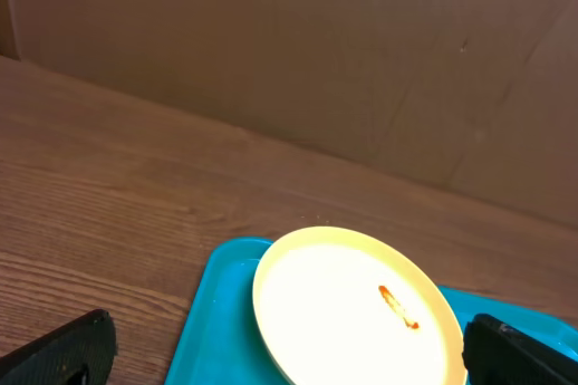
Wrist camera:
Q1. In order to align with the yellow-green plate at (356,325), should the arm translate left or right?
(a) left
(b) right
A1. b

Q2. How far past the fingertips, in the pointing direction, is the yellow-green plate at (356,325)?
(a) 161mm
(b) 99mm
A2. a

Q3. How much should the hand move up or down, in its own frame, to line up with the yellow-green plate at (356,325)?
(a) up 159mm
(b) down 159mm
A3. b

